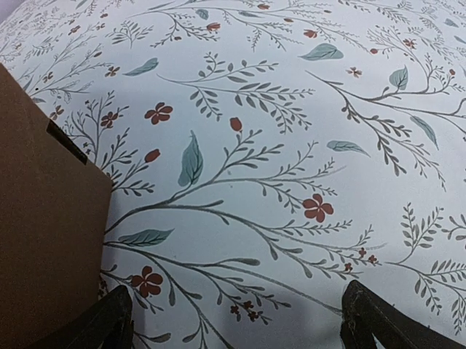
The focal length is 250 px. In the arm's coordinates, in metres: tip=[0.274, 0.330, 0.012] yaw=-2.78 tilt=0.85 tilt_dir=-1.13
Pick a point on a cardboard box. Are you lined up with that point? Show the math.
Cardboard box: at (54, 193)
Where the gripper would land, going straight down: (238, 299)
Offset right in the picture ~ -0.064 m
Offset up in the picture ~ 0.035 m
Picture right, in the arm's axes = (cos(yaw), sin(yaw)) = (cos(-2.78), sin(-2.78)) = (-0.935, -0.354)
Picture up, in the arm's axes = (-sin(yaw), cos(yaw)) = (0.354, -0.935)
Move = offset right * picture right + offset up * picture up = -0.064 * (-0.935, -0.354) + 0.035 * (0.354, -0.935) = (0.072, -0.010) m
New position = tip + move = (0.274, 0.330) + (0.072, -0.010) = (0.346, 0.320) m
Distance to move = sqrt(0.072**2 + (-0.010)**2) = 0.073 m
Lined up (within 0.02 m)? 0.073 >= 0.02, so no
